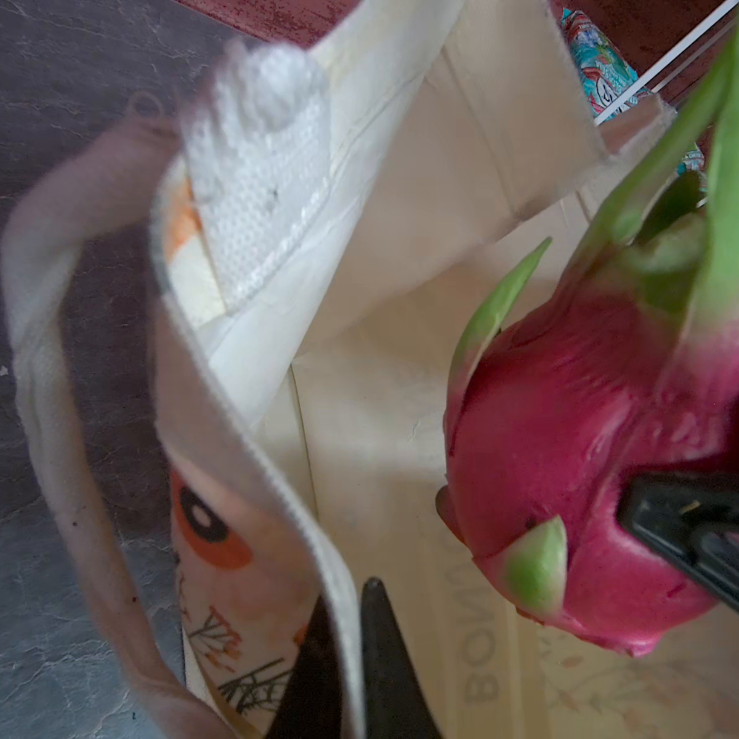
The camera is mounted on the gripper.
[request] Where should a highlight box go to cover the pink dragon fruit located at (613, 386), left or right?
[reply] right
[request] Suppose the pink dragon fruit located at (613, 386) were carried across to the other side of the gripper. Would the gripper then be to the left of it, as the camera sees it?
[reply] no
